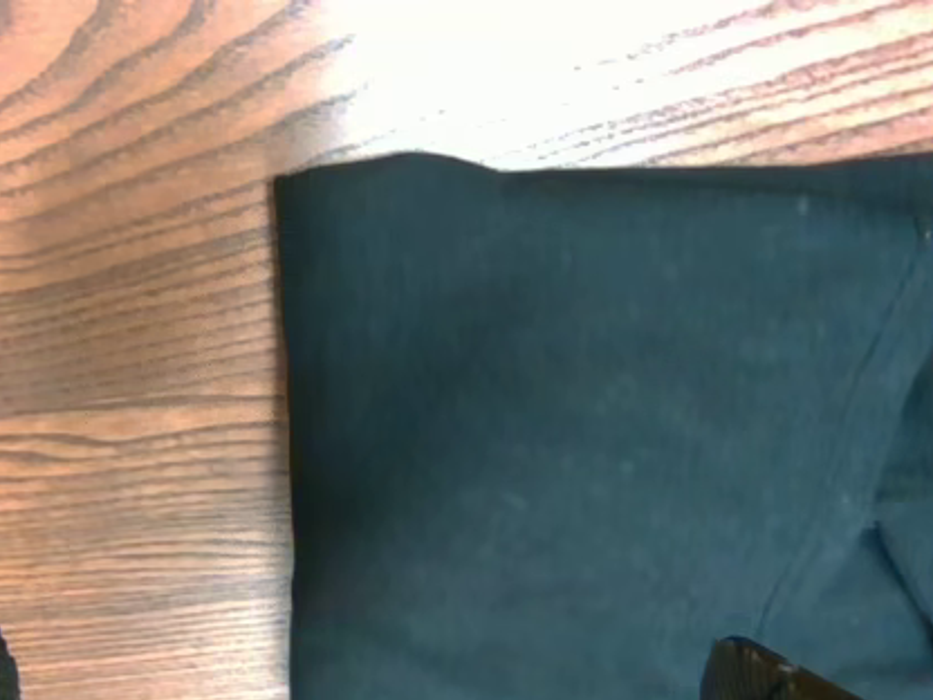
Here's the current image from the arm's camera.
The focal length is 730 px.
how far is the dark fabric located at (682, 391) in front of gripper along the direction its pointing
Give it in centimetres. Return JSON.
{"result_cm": 15.2}
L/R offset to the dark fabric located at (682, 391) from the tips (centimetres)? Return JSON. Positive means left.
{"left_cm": -11.0}
